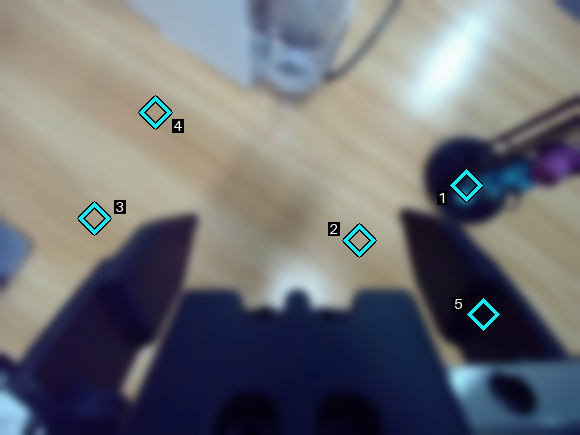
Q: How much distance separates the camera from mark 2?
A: That's 0.317 meters.
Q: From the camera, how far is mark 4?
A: Looks like 0.304 meters.
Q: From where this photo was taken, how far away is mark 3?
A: The camera is 0.284 meters from mark 3.
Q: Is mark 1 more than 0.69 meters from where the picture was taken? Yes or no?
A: No.
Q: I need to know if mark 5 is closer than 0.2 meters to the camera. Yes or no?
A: Yes.
